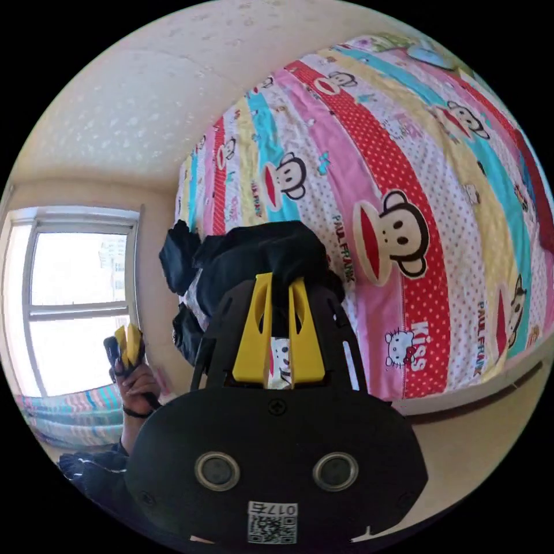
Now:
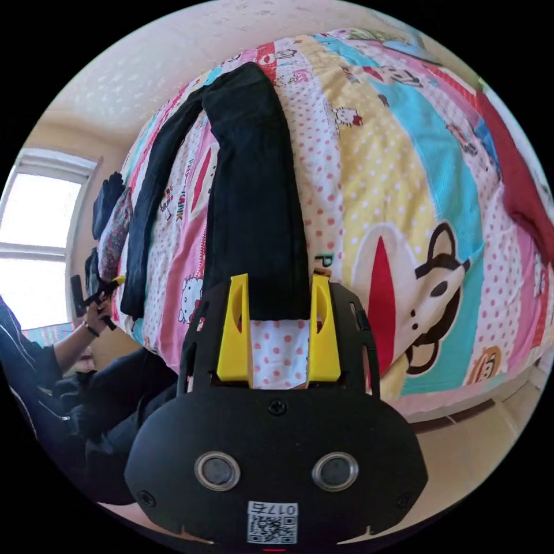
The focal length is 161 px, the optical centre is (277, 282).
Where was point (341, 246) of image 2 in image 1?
[485, 297]
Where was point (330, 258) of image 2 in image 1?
[482, 304]
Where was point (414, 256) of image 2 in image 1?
[510, 296]
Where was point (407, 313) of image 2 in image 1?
[508, 323]
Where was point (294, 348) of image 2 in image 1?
[470, 355]
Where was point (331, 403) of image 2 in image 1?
on the gripper
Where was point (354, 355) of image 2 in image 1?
on the gripper
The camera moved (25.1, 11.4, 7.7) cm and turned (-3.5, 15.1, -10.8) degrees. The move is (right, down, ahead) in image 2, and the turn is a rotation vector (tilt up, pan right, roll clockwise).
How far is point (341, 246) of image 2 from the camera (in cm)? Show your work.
Match in image 1: (485, 297)
Lens distortion: too large to triangulate
Depth: about 14.3 cm
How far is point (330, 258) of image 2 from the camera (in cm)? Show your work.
Match in image 1: (482, 304)
Lens distortion: too large to triangulate
Depth: about 14.7 cm
